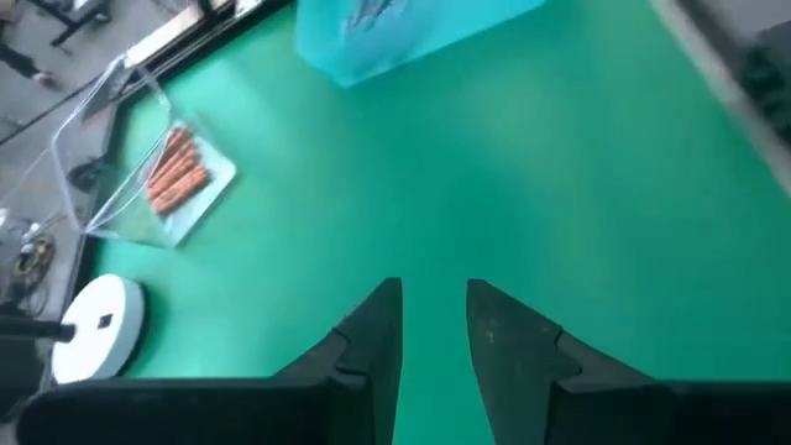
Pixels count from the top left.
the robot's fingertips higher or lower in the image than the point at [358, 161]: lower
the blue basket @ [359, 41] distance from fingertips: 34.1 cm
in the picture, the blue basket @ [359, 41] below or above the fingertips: above
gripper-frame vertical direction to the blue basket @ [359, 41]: up
